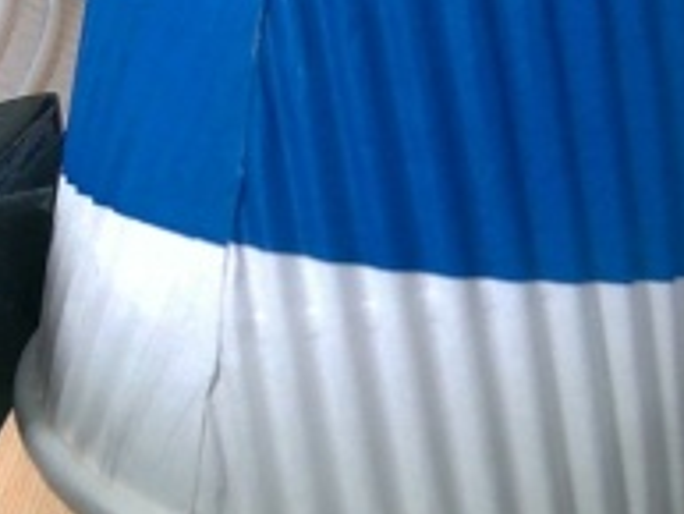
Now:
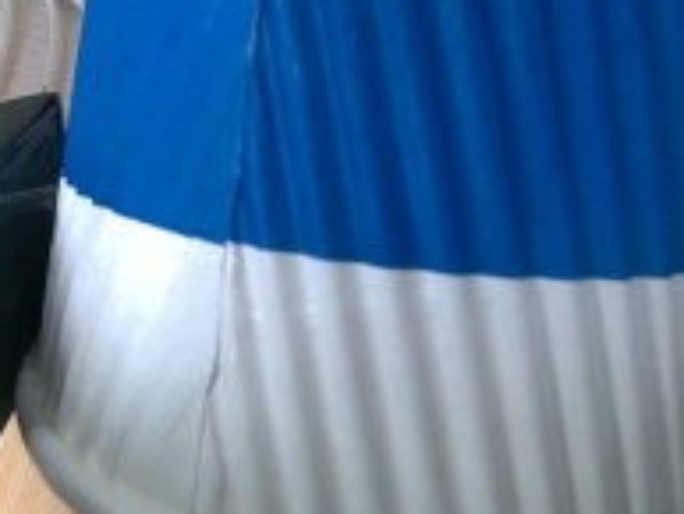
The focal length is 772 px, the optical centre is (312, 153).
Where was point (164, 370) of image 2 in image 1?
moved
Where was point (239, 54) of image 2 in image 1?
moved
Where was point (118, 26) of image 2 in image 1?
on the gripper
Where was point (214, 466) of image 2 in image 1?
moved
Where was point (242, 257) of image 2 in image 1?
moved
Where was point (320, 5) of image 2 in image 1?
moved
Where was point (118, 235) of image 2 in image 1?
on the gripper
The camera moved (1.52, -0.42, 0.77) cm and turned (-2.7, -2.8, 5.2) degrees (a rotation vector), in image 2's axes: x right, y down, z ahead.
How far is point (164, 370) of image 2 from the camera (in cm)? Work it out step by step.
Match in image 1: it moved, so can't triangulate
Estimated depth ~ 5.4 cm
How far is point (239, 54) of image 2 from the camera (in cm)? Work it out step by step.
Match in image 1: it moved, so can't triangulate
Estimated depth ~ 5.1 cm
